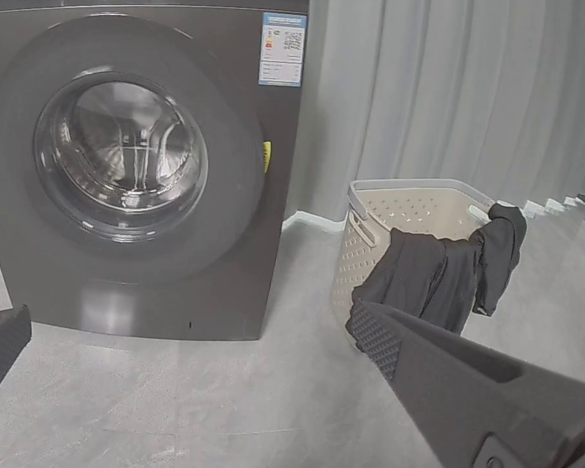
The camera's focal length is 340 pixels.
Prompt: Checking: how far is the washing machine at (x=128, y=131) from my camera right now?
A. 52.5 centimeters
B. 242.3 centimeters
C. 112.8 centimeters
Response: A

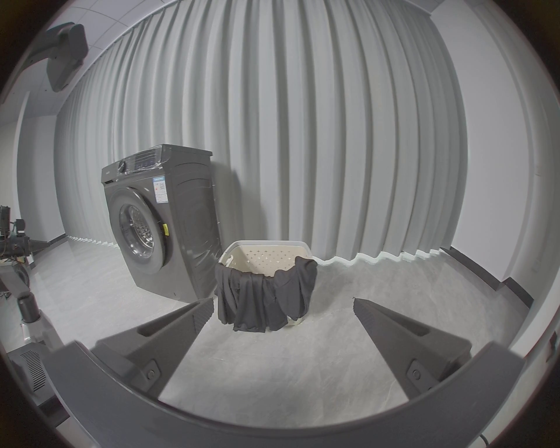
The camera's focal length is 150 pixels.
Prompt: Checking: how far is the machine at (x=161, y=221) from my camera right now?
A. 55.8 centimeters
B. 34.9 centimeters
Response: A

